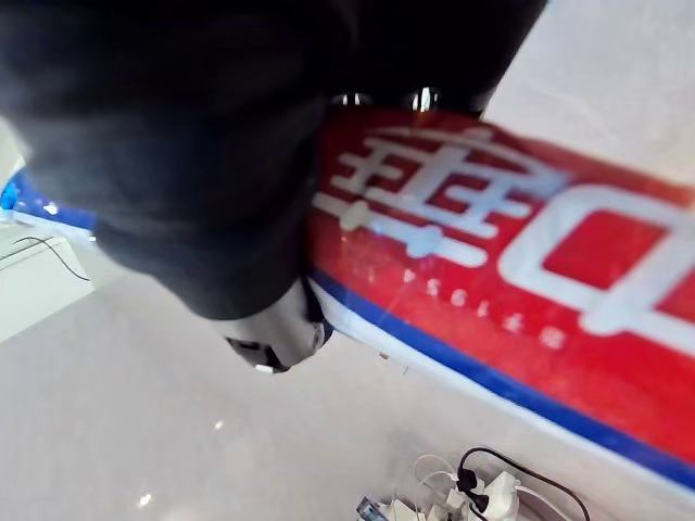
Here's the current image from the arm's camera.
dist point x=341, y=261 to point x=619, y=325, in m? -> 0.055
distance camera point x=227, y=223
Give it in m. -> 0.067
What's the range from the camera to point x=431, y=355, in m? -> 0.070
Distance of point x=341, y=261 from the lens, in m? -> 0.081
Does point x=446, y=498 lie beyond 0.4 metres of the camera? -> Yep.
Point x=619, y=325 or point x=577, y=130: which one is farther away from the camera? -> point x=577, y=130
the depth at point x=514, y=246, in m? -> 0.068
